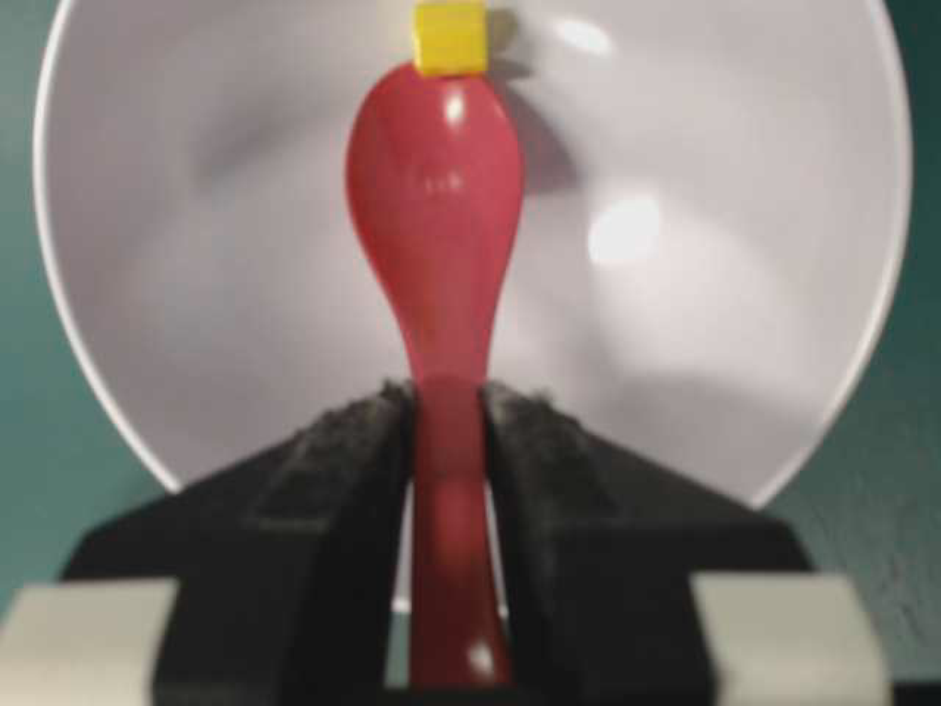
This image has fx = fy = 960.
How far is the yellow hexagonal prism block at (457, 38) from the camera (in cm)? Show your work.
Actual span ≈ 1.4 cm
Opposite edges: (413, 38), (488, 38)
Apparent span = 488 − 413 = 75 px
Depth = focal length × actual span ÷ apparent span = 960 × 1.4 ÷ 75 = 17.9 cm
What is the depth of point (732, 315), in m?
0.186
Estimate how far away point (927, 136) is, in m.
0.211
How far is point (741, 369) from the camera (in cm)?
18.0
